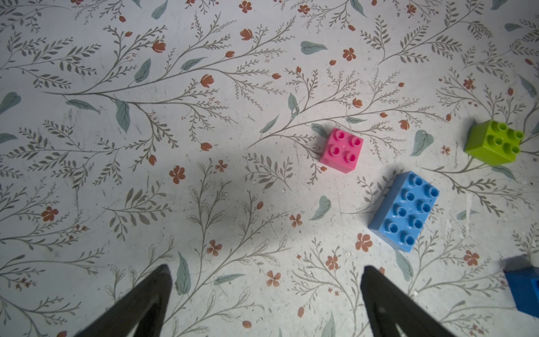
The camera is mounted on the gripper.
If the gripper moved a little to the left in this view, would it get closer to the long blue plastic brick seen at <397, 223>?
no
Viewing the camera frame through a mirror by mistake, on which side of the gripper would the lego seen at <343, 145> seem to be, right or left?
left
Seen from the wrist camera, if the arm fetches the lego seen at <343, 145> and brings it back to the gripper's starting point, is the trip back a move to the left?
yes
